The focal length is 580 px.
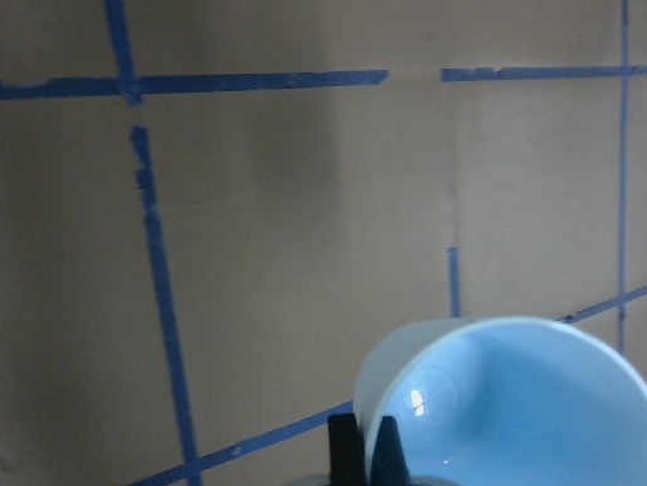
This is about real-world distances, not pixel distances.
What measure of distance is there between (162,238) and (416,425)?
0.193 m

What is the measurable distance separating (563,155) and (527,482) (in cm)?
41.1

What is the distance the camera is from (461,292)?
0.492 m

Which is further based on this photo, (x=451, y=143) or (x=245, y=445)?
(x=451, y=143)

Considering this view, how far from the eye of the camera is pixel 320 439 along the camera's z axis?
430 mm

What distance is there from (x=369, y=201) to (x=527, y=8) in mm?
227

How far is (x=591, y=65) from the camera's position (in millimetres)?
548

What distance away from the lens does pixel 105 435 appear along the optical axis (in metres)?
0.342

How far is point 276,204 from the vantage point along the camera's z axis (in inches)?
15.08

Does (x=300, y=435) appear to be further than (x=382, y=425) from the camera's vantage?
Yes

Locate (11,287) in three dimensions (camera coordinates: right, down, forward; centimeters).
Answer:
(-16.5, 2.4, 30.4)

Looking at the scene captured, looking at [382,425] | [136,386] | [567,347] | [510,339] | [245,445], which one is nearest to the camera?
[382,425]

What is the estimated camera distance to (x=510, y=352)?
210mm

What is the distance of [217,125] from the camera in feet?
1.160

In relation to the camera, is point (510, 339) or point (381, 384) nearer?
point (381, 384)

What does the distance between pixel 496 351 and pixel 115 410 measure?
0.770 feet

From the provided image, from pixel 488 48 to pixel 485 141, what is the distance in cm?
7.5

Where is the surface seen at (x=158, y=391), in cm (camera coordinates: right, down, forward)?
(-10.2, 9.2, 35.6)

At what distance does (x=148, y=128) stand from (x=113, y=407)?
0.166 metres

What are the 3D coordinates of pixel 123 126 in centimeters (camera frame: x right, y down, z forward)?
(-11.2, -6.5, 32.3)

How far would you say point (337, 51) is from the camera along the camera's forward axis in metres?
0.393

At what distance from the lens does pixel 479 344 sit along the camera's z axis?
0.723 feet

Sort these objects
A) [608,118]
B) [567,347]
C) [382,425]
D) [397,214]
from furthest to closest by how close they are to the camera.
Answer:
1. [608,118]
2. [397,214]
3. [567,347]
4. [382,425]
